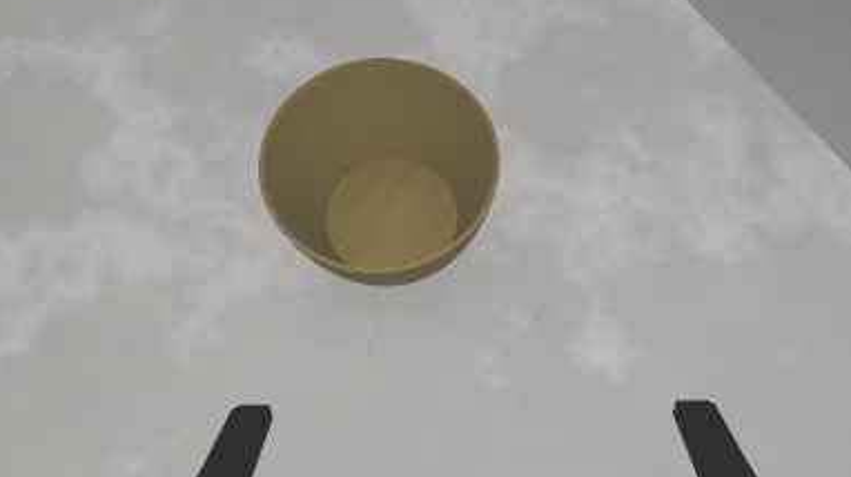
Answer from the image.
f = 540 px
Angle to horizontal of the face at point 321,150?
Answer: About 77 degrees
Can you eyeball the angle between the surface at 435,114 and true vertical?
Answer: About 10 degrees
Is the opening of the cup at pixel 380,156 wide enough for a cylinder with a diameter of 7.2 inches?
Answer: No
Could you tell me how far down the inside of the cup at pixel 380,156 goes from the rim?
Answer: About 2.5 inches
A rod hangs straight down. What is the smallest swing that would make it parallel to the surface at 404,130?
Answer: About 15 degrees
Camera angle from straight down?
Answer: About 19 degrees
